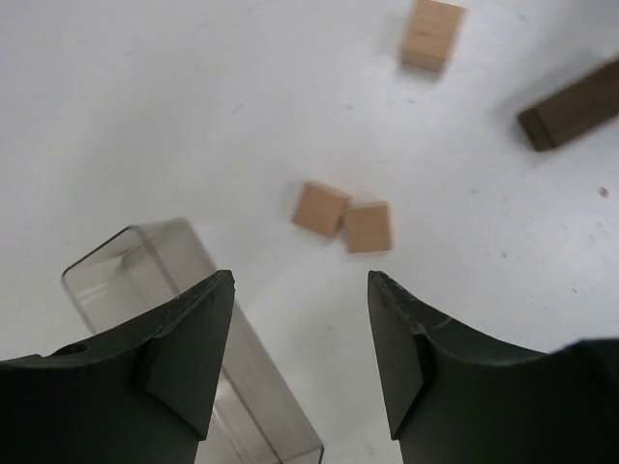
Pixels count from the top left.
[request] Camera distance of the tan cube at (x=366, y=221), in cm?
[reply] The camera is 24.4 cm from the tan cube at (x=366, y=221).
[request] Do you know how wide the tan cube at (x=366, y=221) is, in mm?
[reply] It measures about 28 mm.
